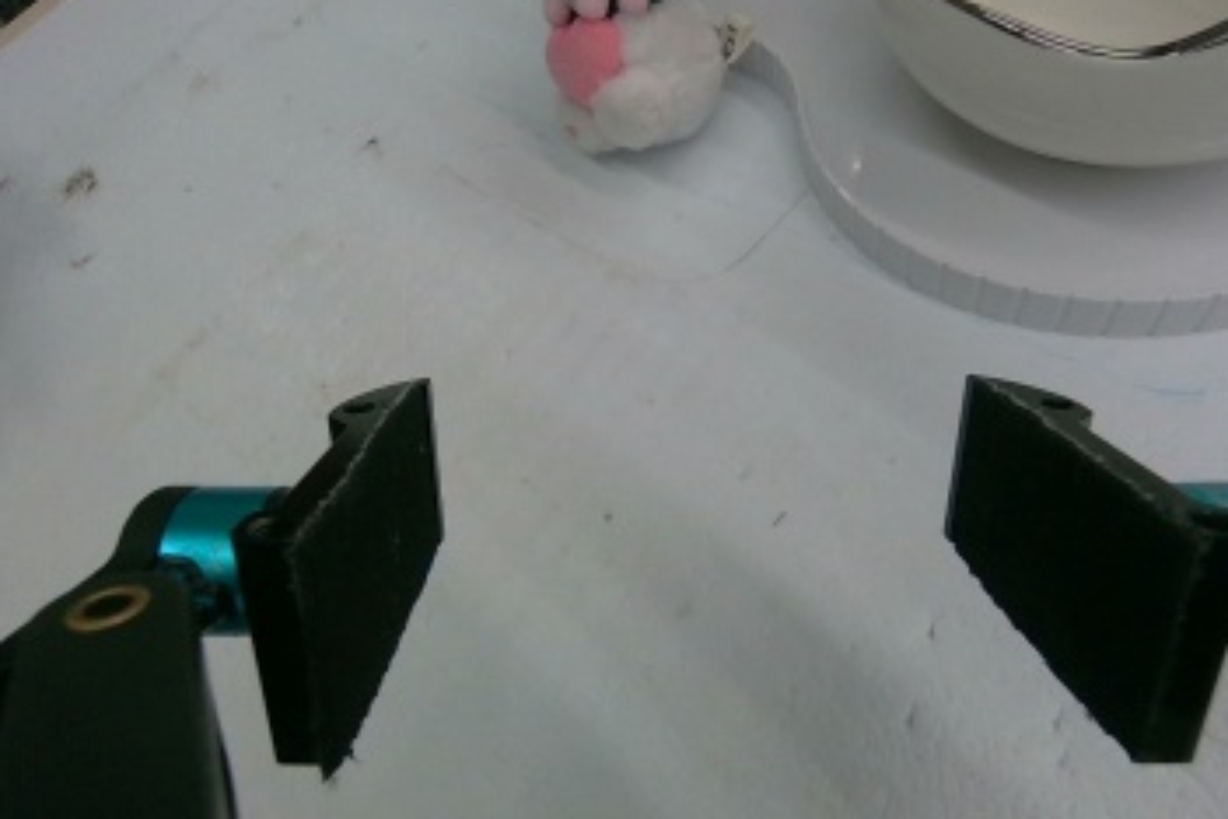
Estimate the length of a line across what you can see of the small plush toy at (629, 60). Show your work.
Physical size ~ 5.4 cm
Edges: (551, 68), (722, 52)
Apparent size = sqrt((722 - 551)**2 + (68 - 52)**2) = 172 px
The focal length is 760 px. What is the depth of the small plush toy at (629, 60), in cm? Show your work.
Depth = focal length * physical size / apparent size = 760 * 5.4 / 172 = 23.9 cm
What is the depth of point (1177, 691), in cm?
7.1
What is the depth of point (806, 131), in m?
0.230
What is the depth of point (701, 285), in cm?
22.9
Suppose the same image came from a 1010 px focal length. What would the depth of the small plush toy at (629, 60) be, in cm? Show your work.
Depth = focal length * physical size / apparent size = 1010 * 5.4 / 172 = 31.7 cm
